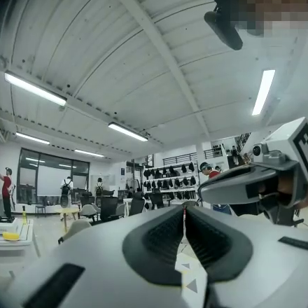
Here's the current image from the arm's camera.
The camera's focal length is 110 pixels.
In camera coordinates, the surface at [189, 110] has a depth of 8 feet.
The distance between the lens and the surface at [153, 65] is 4 feet.
The surface at [161, 117] lies at roughly 9 feet from the camera.
